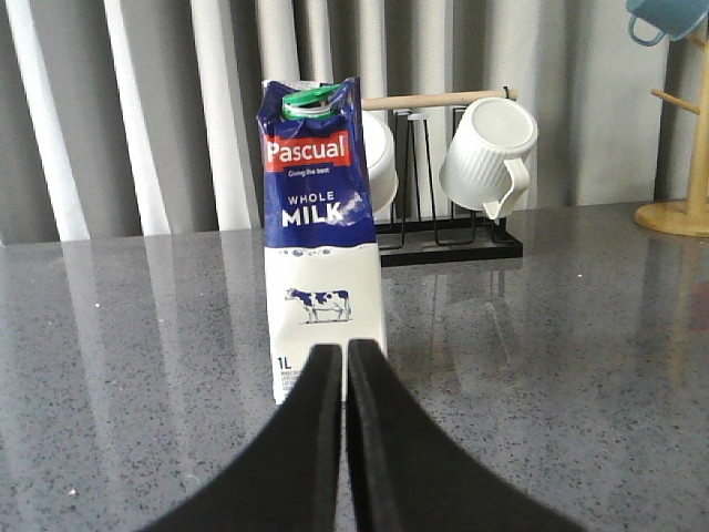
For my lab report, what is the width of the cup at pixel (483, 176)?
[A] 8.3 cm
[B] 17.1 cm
[A]
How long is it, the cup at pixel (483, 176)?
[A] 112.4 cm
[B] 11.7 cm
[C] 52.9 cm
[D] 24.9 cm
[B]
